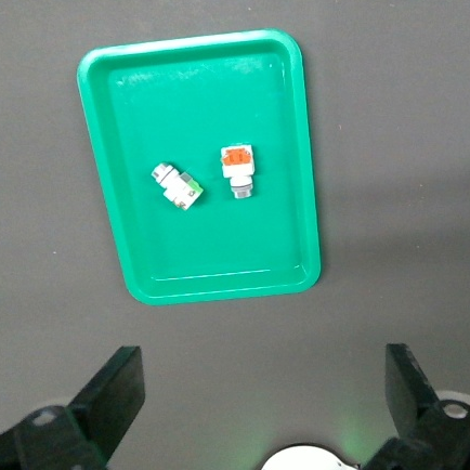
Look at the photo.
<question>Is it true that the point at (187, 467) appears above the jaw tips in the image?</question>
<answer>No.</answer>
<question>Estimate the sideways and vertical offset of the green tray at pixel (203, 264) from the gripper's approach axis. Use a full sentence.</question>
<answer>In the gripper frame, pointing the fingers straight at the green tray at pixel (203, 264) calls for a shift of 11.5 centimeters left and 4.4 centimeters down.</answer>
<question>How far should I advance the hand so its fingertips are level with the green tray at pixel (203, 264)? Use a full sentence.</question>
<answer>Moving straight along its axis, the tool tip reaches the level of the green tray at pixel (203, 264) after 41.7 centimeters.</answer>
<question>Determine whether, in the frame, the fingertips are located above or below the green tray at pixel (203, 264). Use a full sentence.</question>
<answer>In the frame, the fingertips are below the green tray at pixel (203, 264).</answer>
